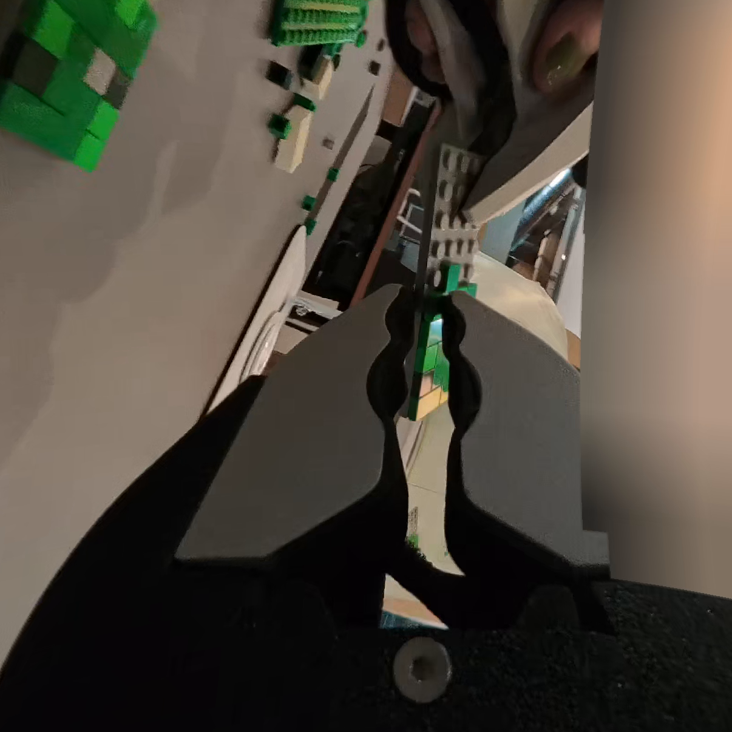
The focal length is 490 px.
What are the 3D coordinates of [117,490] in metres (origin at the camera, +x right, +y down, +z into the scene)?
(-0.124, 0.062, 0.278)

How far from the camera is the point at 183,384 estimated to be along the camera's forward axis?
1.002 feet

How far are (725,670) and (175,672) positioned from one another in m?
0.058

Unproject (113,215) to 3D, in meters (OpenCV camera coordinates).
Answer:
(-0.072, -0.045, 0.152)

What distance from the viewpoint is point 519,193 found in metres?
0.135

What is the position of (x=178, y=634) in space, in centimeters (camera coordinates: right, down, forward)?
(-2.0, 3.0, 6.1)

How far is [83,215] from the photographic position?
13.8 cm

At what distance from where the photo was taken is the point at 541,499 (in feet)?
0.230

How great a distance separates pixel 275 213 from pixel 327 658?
1.039 ft

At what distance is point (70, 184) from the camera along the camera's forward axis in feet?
0.418

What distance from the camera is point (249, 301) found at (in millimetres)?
380

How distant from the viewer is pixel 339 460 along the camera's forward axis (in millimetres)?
79

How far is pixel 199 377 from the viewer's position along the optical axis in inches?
13.27

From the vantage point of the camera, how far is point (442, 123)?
6.25 inches
